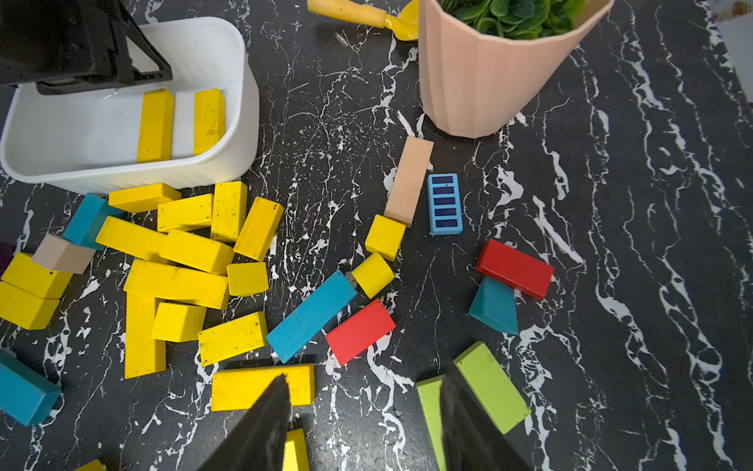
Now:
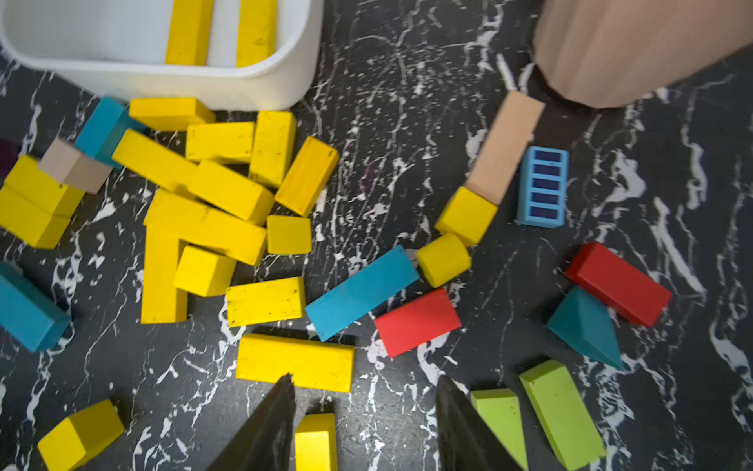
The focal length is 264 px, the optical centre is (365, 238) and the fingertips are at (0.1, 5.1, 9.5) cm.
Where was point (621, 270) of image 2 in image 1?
[514, 257]
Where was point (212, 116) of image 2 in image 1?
[178, 194]
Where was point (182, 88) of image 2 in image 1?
[151, 178]
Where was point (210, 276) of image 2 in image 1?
[182, 323]
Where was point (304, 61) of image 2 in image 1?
[246, 140]
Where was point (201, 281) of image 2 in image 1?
[175, 329]
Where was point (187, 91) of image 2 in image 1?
[155, 179]
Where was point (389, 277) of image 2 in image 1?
[332, 297]
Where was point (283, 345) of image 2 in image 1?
[251, 373]
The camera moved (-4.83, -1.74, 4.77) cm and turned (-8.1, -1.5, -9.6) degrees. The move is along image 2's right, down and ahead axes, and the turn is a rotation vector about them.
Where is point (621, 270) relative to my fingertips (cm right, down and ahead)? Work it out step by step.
Same point in image 1: (514, 257)
Lens distortion: small
Corrected for the turn = (514, 257) rotated by (8.1, 1.5, 9.6) degrees = (520, 245)
Parallax in x = 520 - 621 = -101 px
Pixels from centre = 520 - 365 = 155 px
Depth = (focal length · move right - pixels from centre · move ahead) / parallax = (264 · (-4.83) - 155 · 4.77) / (-101) = (-1275.12 - 739.35) / (-101) = -2014.47 / (-101) = 19.9 cm
Right of the camera ≈ 19.4 cm
Down from the camera ≈ 2.2 cm
From the fingertips = (right, down, depth) - fingertips = (19.4, 2.2, 19.9) - (0.1, 5.1, 9.5) = (19.3, -2.9, 10.4) cm
Is that point where the fingertips would close? no
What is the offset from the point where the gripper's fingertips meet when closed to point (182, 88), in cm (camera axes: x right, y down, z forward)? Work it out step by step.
Same point in image 1: (151, 178)
Lens distortion: small, but non-square pixels can throw off triangulation
Depth ≈ 20.7 cm
Right of the camera ≈ -14.4 cm
Down from the camera ≈ -11.0 cm
From the fingertips = (right, down, depth) - fingertips = (-14.4, -11.0, 20.7) - (0.1, 5.1, 9.5) = (-14.5, -16.1, 11.2) cm
Is that point where the fingertips would close? no
